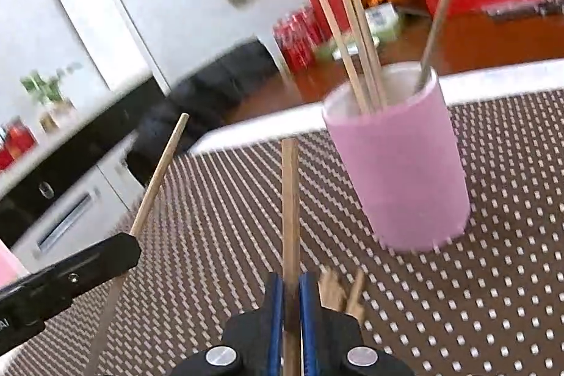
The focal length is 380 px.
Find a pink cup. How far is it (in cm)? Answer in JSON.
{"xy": [399, 155], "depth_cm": 21.6}
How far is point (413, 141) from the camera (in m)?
0.21
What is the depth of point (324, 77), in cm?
68.7
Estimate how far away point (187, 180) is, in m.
0.55
